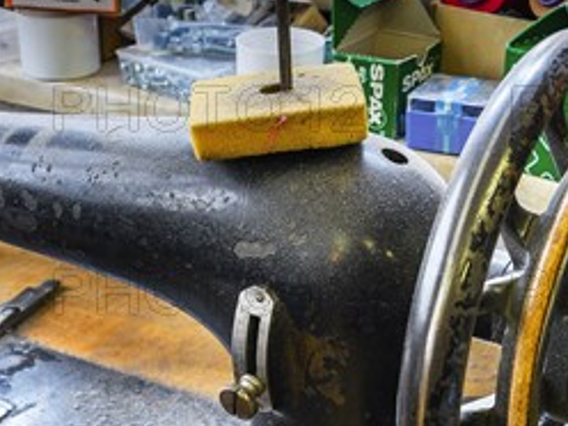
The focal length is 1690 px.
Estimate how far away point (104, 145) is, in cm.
83.5
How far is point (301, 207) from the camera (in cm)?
77.0
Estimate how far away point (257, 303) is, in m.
0.777
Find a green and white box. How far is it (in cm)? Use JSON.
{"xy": [385, 42], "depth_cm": 118.2}
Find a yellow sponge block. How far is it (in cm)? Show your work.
Location: (278, 113)
Opposite edges: (191, 122), (365, 101)
Span in pixels = √((365 - 191)² + (122 - 101)²) = 175 px
Real span ≈ 8.1 cm
Distance from the camera = focal length · real span / span in pixels = 1690 · 8.1 / 175 = 78.2 cm
